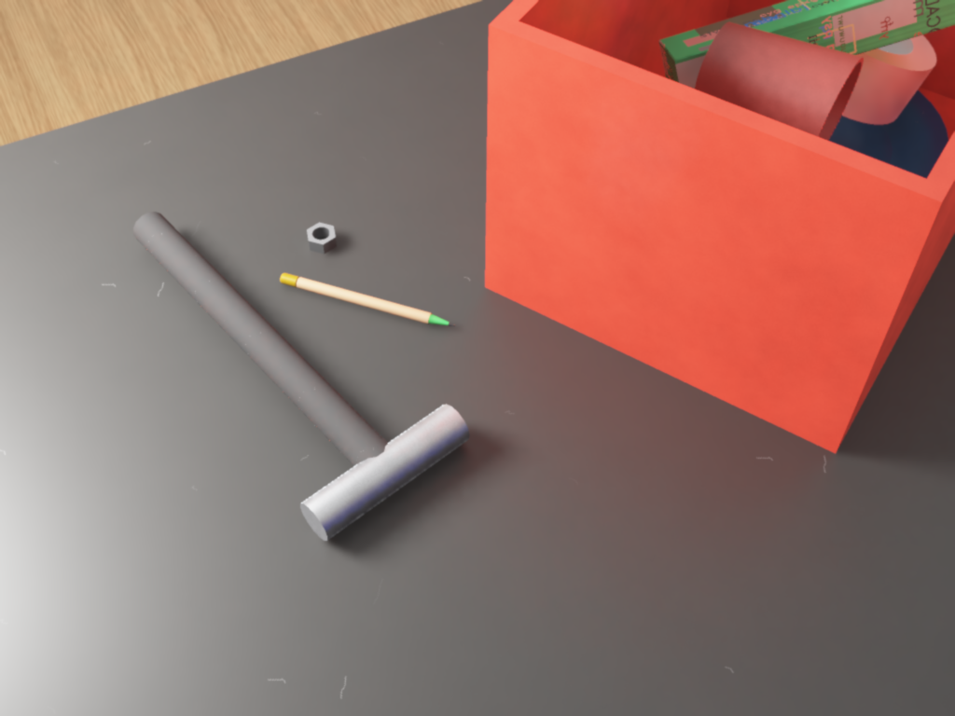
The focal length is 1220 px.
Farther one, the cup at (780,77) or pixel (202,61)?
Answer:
pixel (202,61)
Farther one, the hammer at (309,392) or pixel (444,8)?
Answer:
pixel (444,8)
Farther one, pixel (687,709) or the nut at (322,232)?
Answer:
the nut at (322,232)
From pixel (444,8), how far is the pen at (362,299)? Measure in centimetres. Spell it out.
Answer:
one hundred eighty-nine centimetres
